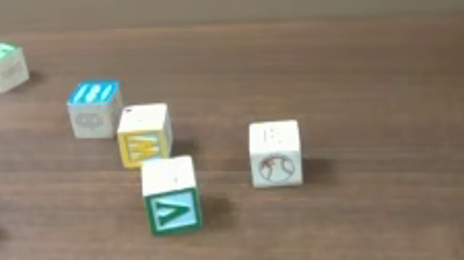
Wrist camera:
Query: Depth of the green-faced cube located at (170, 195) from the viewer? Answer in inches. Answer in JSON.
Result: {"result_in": 14.5}
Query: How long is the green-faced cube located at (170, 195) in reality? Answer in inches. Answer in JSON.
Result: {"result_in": 1.6}
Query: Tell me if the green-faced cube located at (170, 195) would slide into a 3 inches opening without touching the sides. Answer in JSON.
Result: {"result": true}
